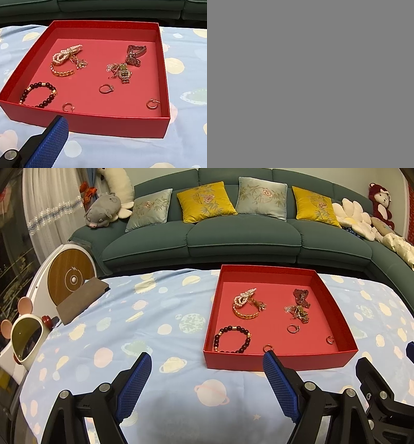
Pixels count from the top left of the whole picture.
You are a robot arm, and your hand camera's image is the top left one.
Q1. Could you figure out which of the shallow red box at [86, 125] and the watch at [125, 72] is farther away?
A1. the watch

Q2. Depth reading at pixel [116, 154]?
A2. 225 mm

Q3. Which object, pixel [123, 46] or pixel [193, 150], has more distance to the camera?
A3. pixel [123, 46]

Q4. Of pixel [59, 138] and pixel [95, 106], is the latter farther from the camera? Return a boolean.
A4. true

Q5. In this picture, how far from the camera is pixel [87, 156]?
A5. 227 mm

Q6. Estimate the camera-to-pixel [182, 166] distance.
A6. 199 mm

